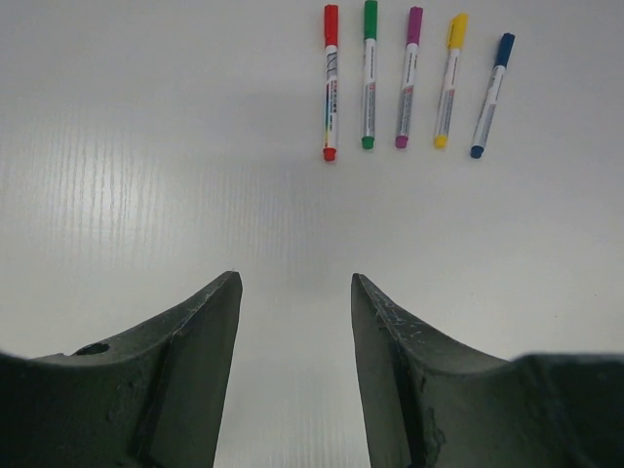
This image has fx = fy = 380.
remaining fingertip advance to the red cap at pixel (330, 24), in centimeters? 25.7 cm
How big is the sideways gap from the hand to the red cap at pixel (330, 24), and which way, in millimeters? right 11 mm
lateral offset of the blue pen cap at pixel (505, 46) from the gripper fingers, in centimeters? right 18.2 cm
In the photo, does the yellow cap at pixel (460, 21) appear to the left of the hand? no
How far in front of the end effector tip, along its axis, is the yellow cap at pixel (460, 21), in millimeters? 303 mm
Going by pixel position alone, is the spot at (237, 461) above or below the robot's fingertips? below
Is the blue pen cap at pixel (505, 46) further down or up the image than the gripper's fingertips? up
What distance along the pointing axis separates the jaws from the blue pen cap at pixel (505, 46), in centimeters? 29.4 cm
